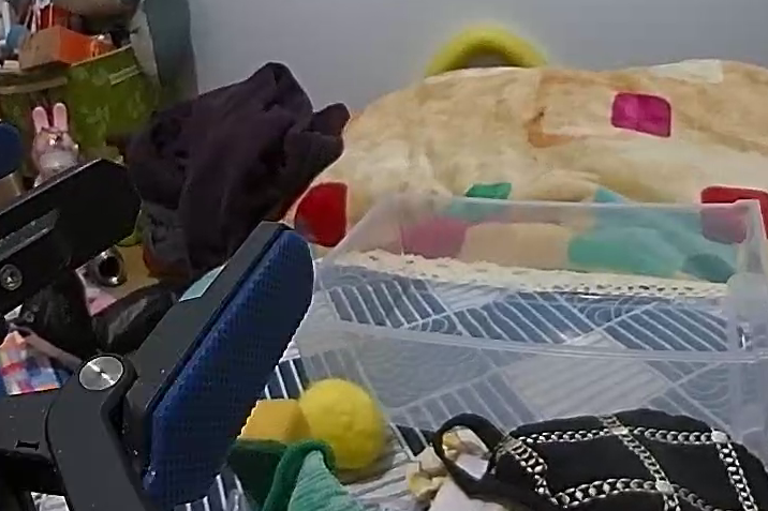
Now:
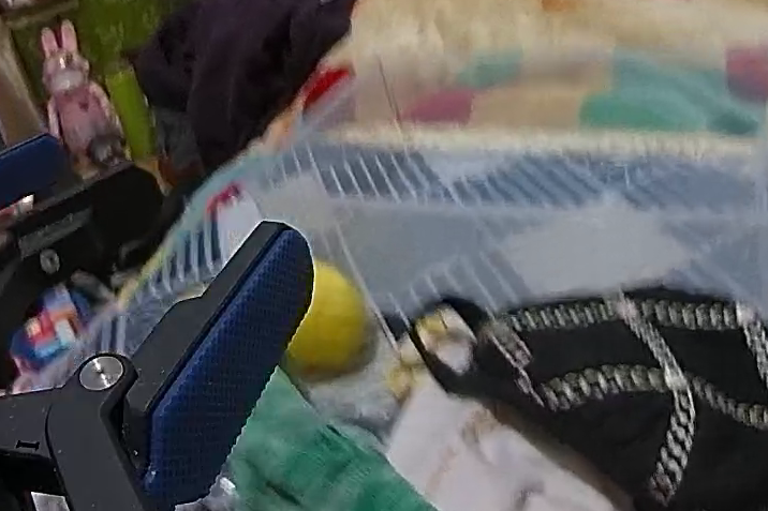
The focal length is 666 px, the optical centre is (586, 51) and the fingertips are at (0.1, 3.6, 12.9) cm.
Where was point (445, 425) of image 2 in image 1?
out of view
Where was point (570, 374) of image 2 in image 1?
[577, 480]
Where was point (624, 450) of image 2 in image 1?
out of view
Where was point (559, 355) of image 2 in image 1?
[566, 464]
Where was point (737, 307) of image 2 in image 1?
[711, 429]
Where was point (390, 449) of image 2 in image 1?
out of view
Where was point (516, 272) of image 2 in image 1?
[518, 397]
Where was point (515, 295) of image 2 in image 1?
[518, 417]
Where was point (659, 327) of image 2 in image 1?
[647, 443]
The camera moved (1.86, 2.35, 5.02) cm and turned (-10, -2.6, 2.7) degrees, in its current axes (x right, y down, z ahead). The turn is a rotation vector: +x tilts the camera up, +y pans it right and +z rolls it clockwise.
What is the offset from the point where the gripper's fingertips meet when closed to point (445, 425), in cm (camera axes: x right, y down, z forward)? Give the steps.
Same point in image 1: out of view, so can't triangulate
Depth by eye ≈ 19.0 cm
Right of the camera ≈ -4.6 cm
Down from the camera ≈ 12.3 cm
From the fingertips = (right, down, depth) - fingertips = (-4.6, 12.3, 19.0) - (0.1, 3.6, 12.9) = (-4.7, 8.7, 6.1) cm
Would the fingertips close on that exact spot? no
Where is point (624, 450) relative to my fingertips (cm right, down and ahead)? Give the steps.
Same point in image 1: out of view, so can't triangulate
Depth by eye ≈ 16.4 cm
Right of the camera ≈ 1.1 cm
Down from the camera ≈ 11.3 cm
From the fingertips = (right, down, depth) - fingertips = (1.1, 11.3, 16.4) - (0.1, 3.6, 12.9) = (1.0, 7.7, 3.5) cm
Would the fingertips close on that exact spot? no
